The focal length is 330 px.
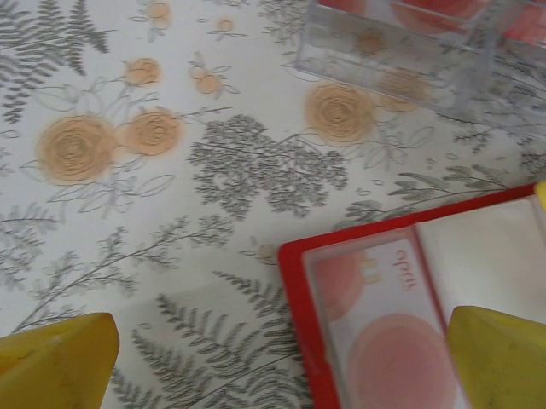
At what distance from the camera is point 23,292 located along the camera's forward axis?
158 millimetres

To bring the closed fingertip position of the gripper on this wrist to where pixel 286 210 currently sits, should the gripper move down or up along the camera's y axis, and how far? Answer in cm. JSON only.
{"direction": "up", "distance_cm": 3.1}

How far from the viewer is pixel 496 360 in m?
0.074

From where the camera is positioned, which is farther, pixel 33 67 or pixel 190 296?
pixel 33 67

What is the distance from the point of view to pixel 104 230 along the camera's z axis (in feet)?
0.550

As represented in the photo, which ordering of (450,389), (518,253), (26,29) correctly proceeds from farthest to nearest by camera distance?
(26,29)
(518,253)
(450,389)

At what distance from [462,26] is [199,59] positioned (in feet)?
0.485

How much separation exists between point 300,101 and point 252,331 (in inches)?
5.05

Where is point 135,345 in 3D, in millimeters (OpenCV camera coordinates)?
(-66, 66, 155)

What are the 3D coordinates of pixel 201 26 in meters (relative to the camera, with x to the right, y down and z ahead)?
(-0.045, -0.109, 0.202)

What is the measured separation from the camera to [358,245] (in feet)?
0.534

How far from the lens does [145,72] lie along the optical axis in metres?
0.192

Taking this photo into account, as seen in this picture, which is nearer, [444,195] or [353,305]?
[353,305]

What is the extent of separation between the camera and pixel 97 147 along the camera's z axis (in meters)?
0.179

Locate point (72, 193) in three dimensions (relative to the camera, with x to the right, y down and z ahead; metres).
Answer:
(-0.106, -0.006, 0.171)

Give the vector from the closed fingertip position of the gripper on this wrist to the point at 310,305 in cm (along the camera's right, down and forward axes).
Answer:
(1.4, 1.2, 5.8)

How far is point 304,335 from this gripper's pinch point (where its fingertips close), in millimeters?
62

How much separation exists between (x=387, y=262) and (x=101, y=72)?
18.9cm

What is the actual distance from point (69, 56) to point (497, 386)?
9.55 inches

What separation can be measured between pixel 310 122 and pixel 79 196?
130 millimetres

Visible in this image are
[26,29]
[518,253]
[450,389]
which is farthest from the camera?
[26,29]

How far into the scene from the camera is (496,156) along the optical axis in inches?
7.55

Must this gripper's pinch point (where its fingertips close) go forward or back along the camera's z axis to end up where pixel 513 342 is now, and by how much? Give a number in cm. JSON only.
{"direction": "back", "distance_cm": 2.5}

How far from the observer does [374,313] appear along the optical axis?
0.505 ft

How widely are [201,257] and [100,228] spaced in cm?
5.4

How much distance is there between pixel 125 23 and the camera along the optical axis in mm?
199

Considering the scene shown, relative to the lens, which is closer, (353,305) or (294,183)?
(353,305)
